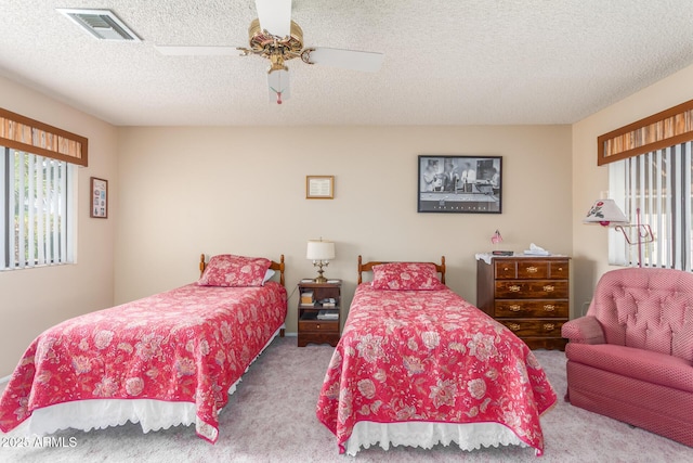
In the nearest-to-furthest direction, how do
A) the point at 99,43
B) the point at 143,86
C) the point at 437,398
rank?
1. the point at 437,398
2. the point at 99,43
3. the point at 143,86

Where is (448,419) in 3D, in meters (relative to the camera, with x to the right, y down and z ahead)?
(0.61, 1.12, 2.02)

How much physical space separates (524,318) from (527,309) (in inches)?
4.0

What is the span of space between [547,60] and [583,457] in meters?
2.76

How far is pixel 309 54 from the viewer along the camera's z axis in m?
2.01

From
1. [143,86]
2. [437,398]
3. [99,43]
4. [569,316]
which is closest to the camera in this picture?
[437,398]

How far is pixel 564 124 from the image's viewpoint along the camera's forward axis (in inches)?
165

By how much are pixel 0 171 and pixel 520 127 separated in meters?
5.43

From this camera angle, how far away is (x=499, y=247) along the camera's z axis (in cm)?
425

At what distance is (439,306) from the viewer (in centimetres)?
284

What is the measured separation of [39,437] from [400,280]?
307cm

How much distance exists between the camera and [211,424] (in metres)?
1.95

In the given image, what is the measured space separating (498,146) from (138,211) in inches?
186

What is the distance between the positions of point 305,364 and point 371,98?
9.08ft

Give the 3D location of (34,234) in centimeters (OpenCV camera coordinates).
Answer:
(-306, 3, 329)

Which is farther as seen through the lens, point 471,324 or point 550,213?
point 550,213

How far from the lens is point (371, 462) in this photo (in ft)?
6.41

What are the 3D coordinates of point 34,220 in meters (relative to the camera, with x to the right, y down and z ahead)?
(-3.06, -0.11, 3.29)

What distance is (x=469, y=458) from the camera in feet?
6.53

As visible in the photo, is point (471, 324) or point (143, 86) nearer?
point (471, 324)

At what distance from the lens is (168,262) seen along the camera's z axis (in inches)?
172

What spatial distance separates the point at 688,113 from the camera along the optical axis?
8.95ft

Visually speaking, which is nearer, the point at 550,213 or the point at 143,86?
the point at 143,86
